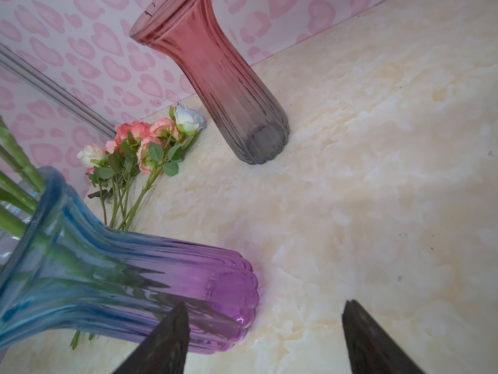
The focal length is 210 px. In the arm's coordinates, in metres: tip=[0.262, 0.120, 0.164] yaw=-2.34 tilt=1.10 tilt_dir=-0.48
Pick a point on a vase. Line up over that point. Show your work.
Vase: at (178, 27)
Where the gripper would land: (339, 324)
Offset right in the picture ≈ -0.061 m
Offset up in the picture ≈ 0.218 m
Picture right, in the arm's axes = (cos(yaw), sin(yaw)) = (cos(-2.34), sin(-2.34)) = (-0.696, -0.718)
Picture up, in the arm's axes = (-sin(yaw), cos(yaw)) = (0.718, -0.696)
Move = offset right × picture right + offset up × picture up = -0.061 × (-0.696, -0.718) + 0.218 × (0.718, -0.696) = (0.199, -0.108) m
Goal = tip + move = (0.262, 0.120) + (0.199, -0.108) = (0.461, 0.012) m
Distance to move = √(0.199² + (-0.108)²) = 0.226 m
Lined up to begin with (within 0.02 m)? 0.226 ≥ 0.02, so no
